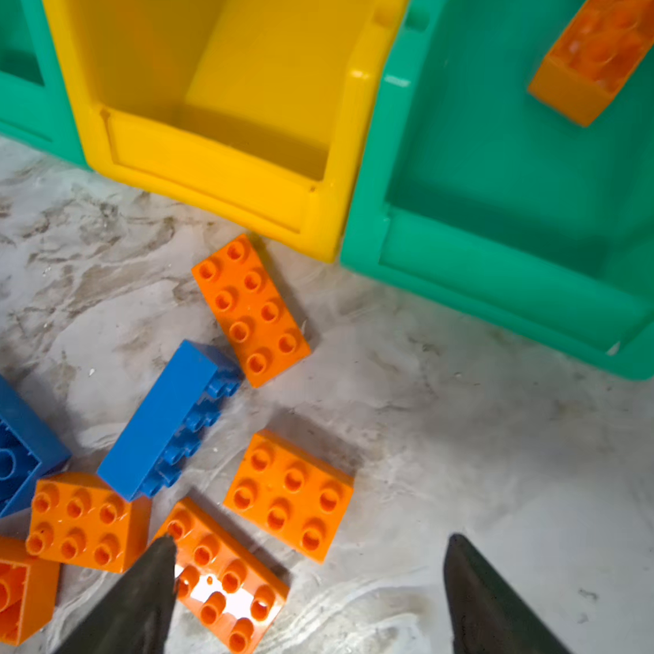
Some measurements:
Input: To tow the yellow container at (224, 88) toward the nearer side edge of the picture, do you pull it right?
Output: no
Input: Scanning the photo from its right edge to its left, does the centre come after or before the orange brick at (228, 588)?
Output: before
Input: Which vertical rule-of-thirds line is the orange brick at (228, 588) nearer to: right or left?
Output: left
